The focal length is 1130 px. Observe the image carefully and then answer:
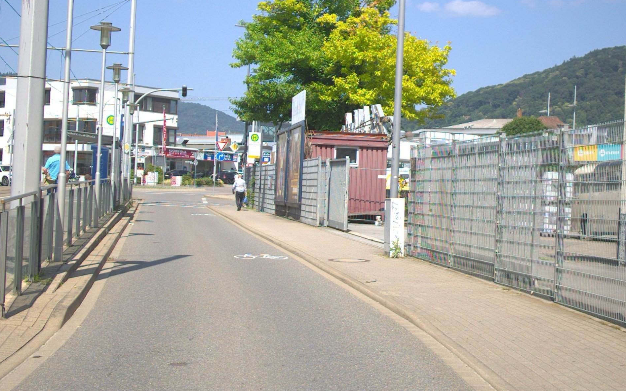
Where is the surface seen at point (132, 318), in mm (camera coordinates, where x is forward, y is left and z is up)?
(11622, 1852, -1255)

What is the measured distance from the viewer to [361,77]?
50550 millimetres

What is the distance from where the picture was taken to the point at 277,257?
20985mm

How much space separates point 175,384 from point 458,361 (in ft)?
8.39

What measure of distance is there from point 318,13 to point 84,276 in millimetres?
40236

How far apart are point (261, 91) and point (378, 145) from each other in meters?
13.3

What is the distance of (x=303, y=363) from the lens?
931 centimetres

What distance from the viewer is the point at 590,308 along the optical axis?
41.4ft

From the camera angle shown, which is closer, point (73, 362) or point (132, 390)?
point (132, 390)

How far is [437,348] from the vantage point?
10.3 metres

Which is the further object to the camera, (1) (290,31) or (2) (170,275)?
(1) (290,31)

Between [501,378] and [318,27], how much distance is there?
4620 centimetres

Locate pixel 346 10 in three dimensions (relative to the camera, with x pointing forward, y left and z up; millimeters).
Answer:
(55346, -1648, 9019)

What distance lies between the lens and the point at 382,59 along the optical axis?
50.2 metres

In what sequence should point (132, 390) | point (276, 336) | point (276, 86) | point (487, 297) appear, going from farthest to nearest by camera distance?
point (276, 86) → point (487, 297) → point (276, 336) → point (132, 390)

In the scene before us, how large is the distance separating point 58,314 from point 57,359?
1979 millimetres

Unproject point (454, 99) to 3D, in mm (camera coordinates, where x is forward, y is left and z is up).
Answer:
(53318, -6659, 4510)

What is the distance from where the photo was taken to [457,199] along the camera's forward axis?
66.4 ft

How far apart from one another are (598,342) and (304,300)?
14.3 feet

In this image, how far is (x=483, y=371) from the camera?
906cm

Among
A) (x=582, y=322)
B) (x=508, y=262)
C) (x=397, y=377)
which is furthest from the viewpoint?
(x=508, y=262)

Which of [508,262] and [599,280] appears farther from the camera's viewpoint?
[508,262]

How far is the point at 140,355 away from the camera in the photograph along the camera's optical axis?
948 centimetres
